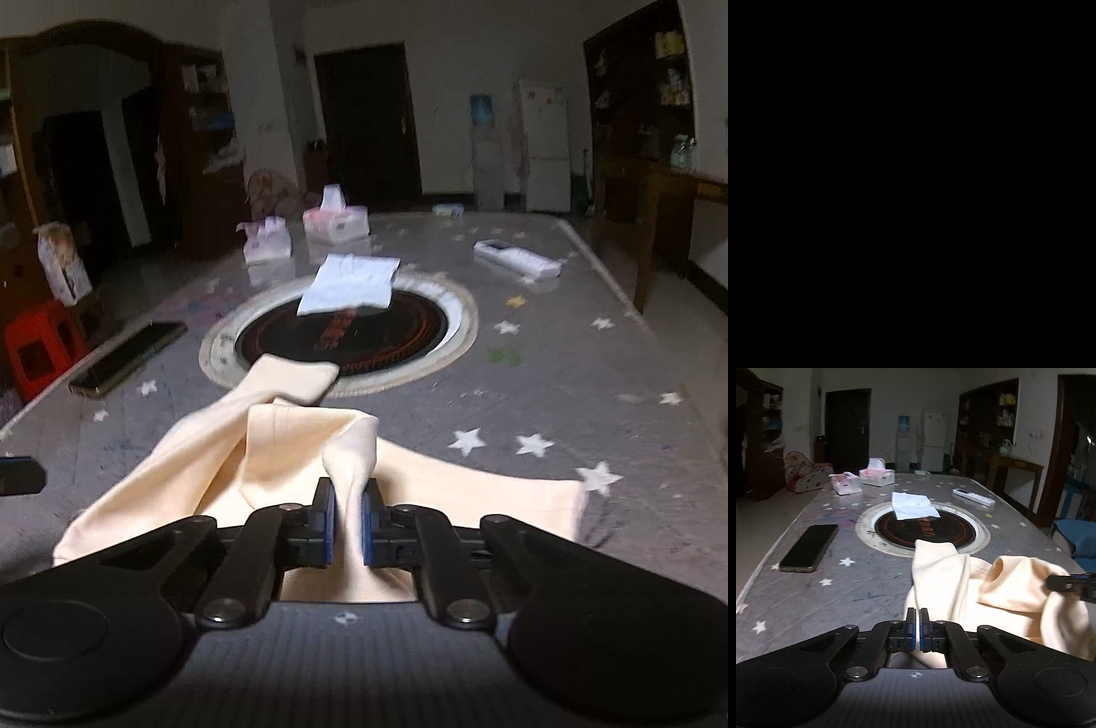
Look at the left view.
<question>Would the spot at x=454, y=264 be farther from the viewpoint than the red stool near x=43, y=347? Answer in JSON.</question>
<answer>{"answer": false}</answer>
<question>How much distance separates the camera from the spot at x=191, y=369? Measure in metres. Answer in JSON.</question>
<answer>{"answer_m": 0.42}</answer>
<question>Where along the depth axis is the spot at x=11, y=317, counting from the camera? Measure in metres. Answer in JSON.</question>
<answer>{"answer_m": 1.55}</answer>
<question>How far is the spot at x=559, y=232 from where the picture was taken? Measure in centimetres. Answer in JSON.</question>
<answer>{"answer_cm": 74}</answer>
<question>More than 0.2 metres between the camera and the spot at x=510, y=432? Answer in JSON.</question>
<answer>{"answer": true}</answer>
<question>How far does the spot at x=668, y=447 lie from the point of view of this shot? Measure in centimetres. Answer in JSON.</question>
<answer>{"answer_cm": 24}</answer>
